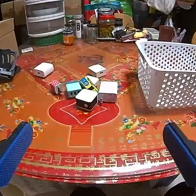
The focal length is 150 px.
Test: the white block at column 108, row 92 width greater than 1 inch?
yes
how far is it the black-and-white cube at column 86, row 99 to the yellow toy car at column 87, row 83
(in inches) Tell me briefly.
Straight line: 2.5 inches.
